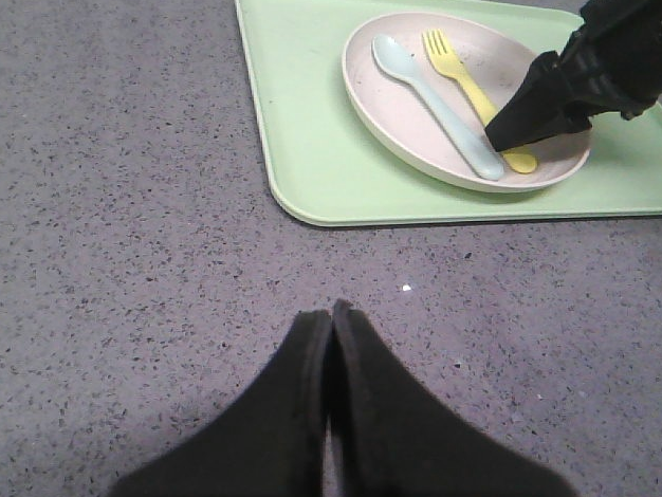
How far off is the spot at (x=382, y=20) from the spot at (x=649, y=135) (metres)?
The distance separating the spot at (x=649, y=135) and the spot at (x=382, y=20) is roughly 0.258 metres.
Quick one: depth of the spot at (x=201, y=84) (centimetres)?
The range from the camera to the spot at (x=201, y=84) is 36.9 centimetres.
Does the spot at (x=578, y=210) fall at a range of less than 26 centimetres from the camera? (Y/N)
N
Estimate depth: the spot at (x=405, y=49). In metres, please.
The distance from the camera to the spot at (x=405, y=49) is 0.436 metres.
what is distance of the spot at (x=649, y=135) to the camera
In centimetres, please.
Relative to the camera, the spot at (x=649, y=135) sits at a depth of 45.9 centimetres.
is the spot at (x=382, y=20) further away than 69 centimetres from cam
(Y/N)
N
